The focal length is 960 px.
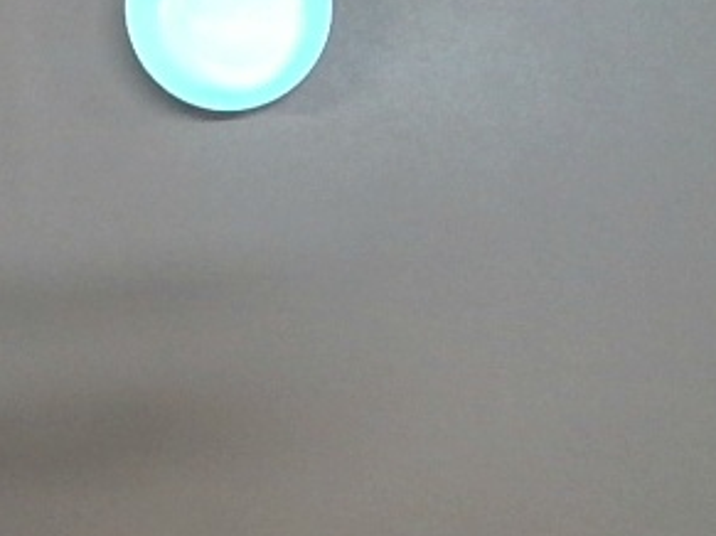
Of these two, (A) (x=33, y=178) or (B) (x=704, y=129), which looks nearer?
(A) (x=33, y=178)

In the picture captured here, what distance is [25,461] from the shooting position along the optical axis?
602mm

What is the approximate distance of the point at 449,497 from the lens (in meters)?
0.64

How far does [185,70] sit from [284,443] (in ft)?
0.81

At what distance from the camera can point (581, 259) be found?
2.063 feet

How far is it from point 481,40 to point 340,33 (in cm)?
8.7

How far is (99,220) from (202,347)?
0.346ft

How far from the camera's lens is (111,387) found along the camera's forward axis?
604 mm

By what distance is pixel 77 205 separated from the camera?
1.931 ft

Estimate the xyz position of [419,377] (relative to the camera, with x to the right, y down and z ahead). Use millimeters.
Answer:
(38, 71, 626)

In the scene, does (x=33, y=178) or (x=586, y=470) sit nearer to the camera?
(x=33, y=178)

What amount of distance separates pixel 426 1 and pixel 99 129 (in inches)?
8.61

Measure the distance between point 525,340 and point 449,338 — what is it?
0.05m

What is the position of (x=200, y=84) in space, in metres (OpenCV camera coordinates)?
(-0.098, -0.113, 0.582)

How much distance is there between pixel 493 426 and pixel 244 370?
6.53 inches

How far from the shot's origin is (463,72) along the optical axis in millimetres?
607

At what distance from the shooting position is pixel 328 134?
1.975 feet

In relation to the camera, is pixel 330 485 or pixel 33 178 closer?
pixel 33 178

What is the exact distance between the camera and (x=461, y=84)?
1.993ft

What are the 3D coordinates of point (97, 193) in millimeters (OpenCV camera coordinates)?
(-166, -48, 589)

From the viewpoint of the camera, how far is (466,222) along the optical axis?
61.8cm
